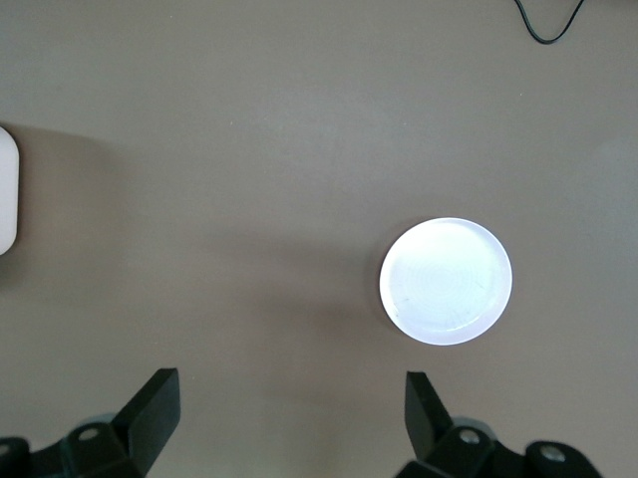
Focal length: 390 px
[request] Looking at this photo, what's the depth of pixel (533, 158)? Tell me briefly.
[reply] About 532 mm from the camera.
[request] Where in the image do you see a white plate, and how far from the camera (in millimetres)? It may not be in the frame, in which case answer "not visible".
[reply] (446, 283), 558 mm
